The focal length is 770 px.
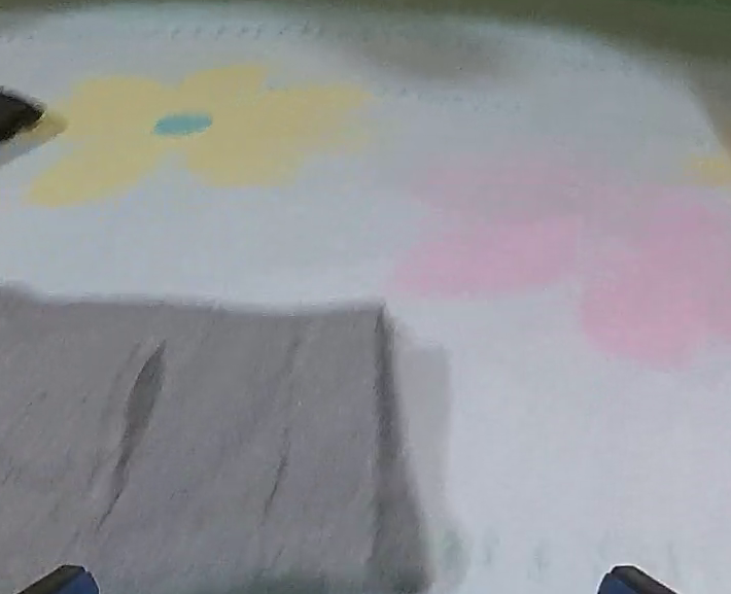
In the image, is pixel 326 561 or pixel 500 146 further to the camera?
pixel 500 146

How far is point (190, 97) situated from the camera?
643 mm

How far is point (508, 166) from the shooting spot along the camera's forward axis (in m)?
0.562

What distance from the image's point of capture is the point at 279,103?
2.075 feet

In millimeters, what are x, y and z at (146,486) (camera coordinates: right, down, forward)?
(-97, 82, 321)

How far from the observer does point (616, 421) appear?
0.364 m

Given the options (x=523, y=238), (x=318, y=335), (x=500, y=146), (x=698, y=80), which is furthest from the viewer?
(x=698, y=80)

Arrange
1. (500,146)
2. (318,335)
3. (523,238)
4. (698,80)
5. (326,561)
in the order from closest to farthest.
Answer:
(326,561) < (318,335) < (523,238) < (500,146) < (698,80)

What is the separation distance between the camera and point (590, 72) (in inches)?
28.41

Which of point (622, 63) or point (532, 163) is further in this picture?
point (622, 63)

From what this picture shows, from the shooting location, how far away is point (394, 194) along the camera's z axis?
52.1cm

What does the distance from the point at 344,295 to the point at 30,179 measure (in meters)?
0.277

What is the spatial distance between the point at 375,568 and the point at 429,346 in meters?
0.139

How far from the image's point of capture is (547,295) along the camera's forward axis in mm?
440

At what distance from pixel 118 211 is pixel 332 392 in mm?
225

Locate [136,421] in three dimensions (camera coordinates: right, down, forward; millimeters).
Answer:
(-108, 57, 347)

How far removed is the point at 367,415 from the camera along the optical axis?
1.180ft

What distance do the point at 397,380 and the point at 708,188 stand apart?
338 mm

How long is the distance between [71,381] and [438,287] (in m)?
0.209

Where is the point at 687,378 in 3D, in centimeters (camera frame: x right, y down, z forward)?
(17.5, 4.0, 39.1)

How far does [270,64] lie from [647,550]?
55.7 centimetres

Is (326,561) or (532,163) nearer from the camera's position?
(326,561)

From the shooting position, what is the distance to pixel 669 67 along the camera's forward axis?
747 millimetres
